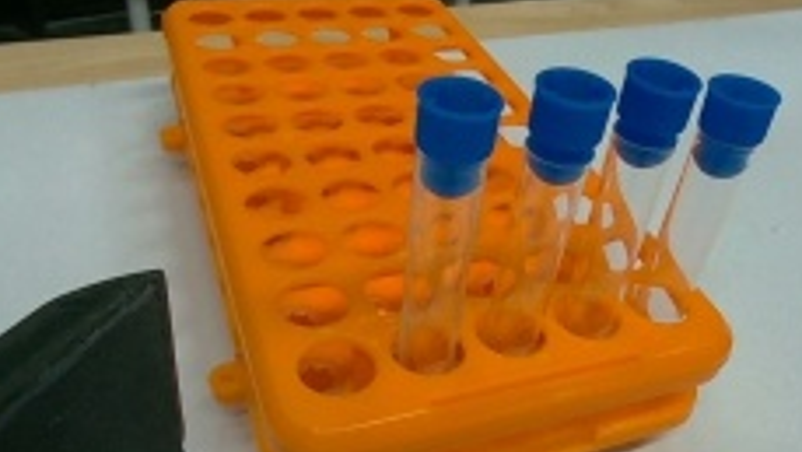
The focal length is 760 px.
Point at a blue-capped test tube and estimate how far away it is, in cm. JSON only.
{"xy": [460, 106], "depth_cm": 13.9}
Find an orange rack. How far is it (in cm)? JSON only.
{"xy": [299, 68], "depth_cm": 29.7}
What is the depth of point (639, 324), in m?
0.202
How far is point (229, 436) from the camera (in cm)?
21.7
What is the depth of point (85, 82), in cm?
37.8
